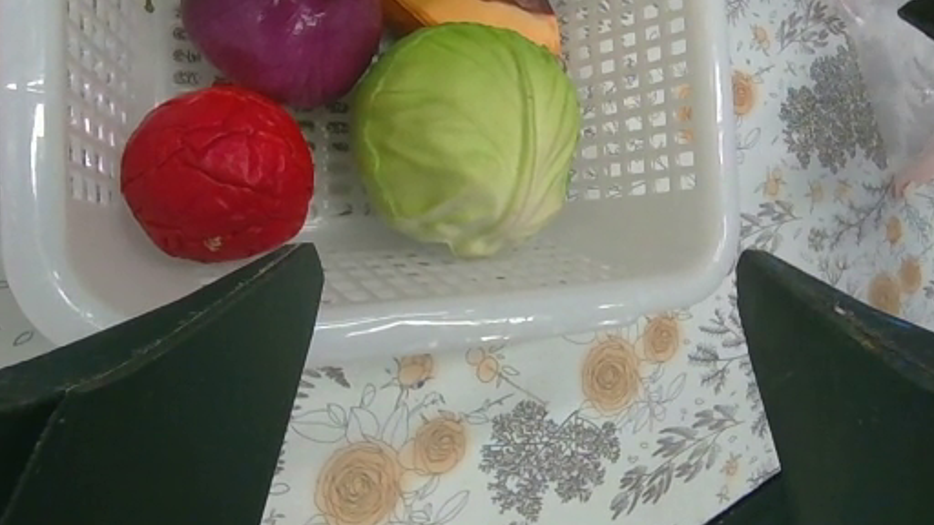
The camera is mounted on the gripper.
Which object is closer to the gripper's fingertips in 3D space, the white basket at (643, 243) or the pale green cabbage at (467, 108)?
a. the white basket
b. the pale green cabbage
Answer:
b
Which is closer to the gripper's fingertips, the purple onion at (281, 2) or the small red tomato at (216, 163)?
a. the purple onion
b. the small red tomato
Answer:
b
